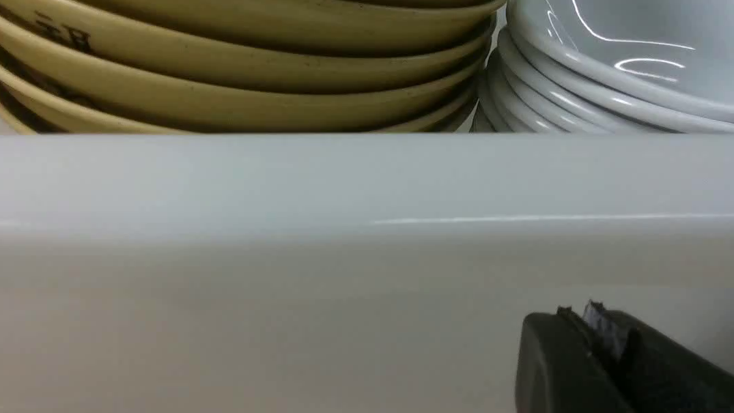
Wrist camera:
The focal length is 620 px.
Is the spot at pixel (636, 140) further away from the camera than the spot at pixel (26, 131)?
Answer: no
Need the farther of the spot at pixel (117, 82) and the spot at pixel (679, 151) from the camera.
Answer: spot at pixel (117, 82)
I need to know if the spot at pixel (590, 117) is closer than 9 cm to the camera.
Answer: no
How far is the spot at pixel (349, 93) from where the picture was taken? Report lengths in cm.
Answer: 19.4
depth from camera for the spot at pixel (430, 50)
Report lengths in cm.
Answer: 21.0
The spot at pixel (26, 131) to the spot at pixel (430, 50), how far? Report lengths in cm.
Answer: 13.7
